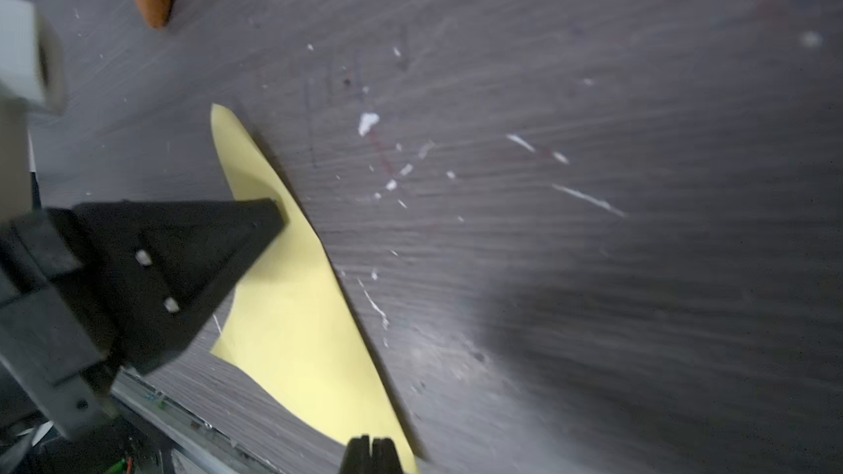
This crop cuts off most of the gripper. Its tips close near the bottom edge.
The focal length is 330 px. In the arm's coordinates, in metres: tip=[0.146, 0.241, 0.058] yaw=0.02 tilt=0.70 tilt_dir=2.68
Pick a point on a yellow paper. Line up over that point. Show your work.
Yellow paper: pixel (291, 338)
Spot straight below the gripper: (455, 383)
Offset right in the image: about -0.097 m
Offset up in the image: about -0.002 m
Image right, in the arm's axes = (cos(yaw), sin(yaw)) = (cos(0.02), sin(0.02)) = (1.000, 0.020)
Image up, in the arm's axes = (-sin(yaw), cos(yaw)) = (-0.020, 1.000)
Move = offset right * image right + offset up * image up = -0.097 * (1.000, 0.020) + (-0.002) * (-0.020, 1.000) = (-0.097, -0.004) m
Goal = tip + move = (0.146, 0.241) + (-0.097, -0.004) = (0.049, 0.237) m
Distance to move = sqrt((-0.097)^2 + (-0.004)^2) = 0.097 m
Lined up to begin with (within 0.02 m)? 0.097 >= 0.02, so no
